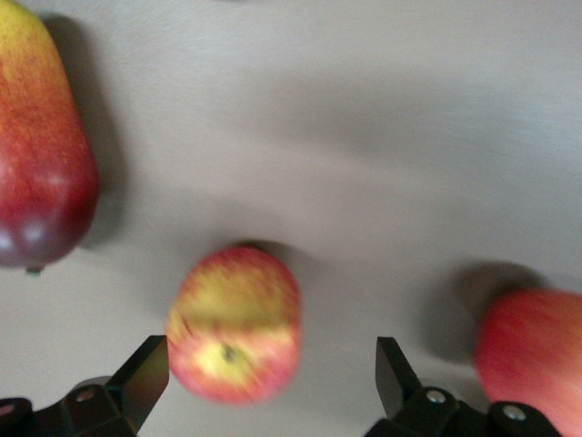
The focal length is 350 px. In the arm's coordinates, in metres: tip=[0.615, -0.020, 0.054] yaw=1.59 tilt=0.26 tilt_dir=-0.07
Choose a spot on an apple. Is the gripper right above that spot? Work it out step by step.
Apple: pixel (235, 338)
Where the gripper would land: (271, 355)
Gap right in the picture ≈ -0.016 m
Gap up in the picture ≈ 0.012 m
Picture right, in the arm's axes = (cos(yaw), sin(yaw)) = (cos(1.59), sin(1.59)) = (-0.019, 1.000)
Picture up, in the arm's axes = (-sin(yaw), cos(yaw)) = (-1.000, -0.019)
Move = gap right × picture right + gap up × picture up = -0.016 × (-0.019, 1.000) + 0.012 × (-1.000, -0.019) = (-0.012, -0.016) m
New position = tip + move = (0.615, -0.020) + (-0.012, -0.016) = (0.603, -0.036) m
Length of the move = √((-0.012)² + (-0.016)²) = 0.02000 m
Lined up (within 0.02 m)? 0.02000 ≥ 0.02, so no
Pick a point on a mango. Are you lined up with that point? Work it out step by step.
Mango: pixel (41, 155)
Where the gripper would land: (271, 355)
Gap right in the picture ≈ -0.095 m
Gap up in the picture ≈ 0.093 m
Picture right, in the arm's axes = (cos(yaw), sin(yaw)) = (cos(1.59), sin(1.59)) = (-0.019, 1.000)
Picture up, in the arm's axes = (-sin(yaw), cos(yaw)) = (-1.000, -0.019)
Move = gap right × picture right + gap up × picture up = -0.095 × (-0.019, 1.000) + 0.093 × (-1.000, -0.019) = (-0.091, -0.097) m
New position = tip + move = (0.615, -0.020) + (-0.091, -0.097) = (0.524, -0.117) m
Length of the move = √((-0.091)² + (-0.097)²) = 0.133 m
Lined up (within 0.02 m)? 0.133 ≥ 0.02, so no
